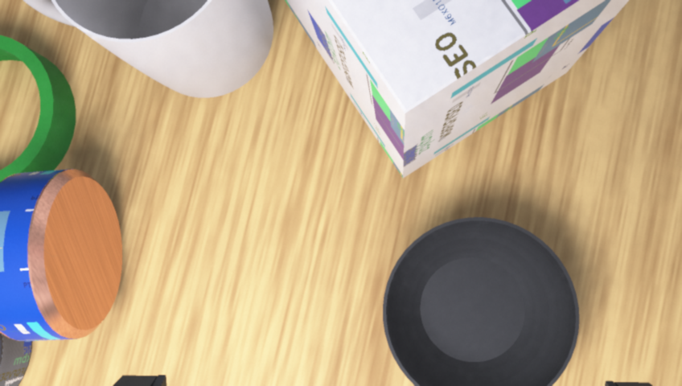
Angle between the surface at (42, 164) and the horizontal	90°
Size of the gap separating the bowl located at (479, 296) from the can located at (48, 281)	15 centimeters
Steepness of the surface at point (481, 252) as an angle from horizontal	45°
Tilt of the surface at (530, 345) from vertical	42°
